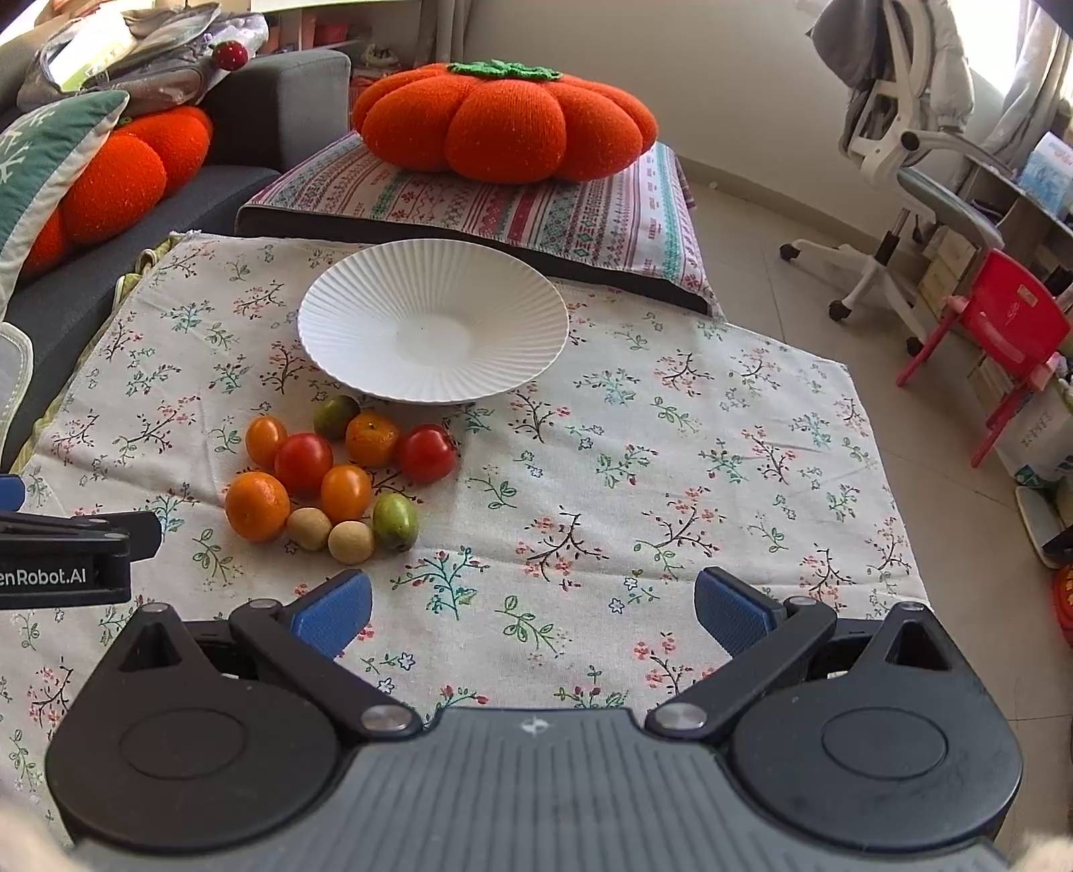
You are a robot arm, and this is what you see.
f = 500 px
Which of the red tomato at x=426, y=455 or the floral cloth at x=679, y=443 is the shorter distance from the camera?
the red tomato

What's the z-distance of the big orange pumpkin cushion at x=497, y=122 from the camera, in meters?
0.403 m

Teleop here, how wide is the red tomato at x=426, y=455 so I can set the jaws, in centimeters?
3.7 cm

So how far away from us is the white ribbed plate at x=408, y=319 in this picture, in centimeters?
41.2 cm

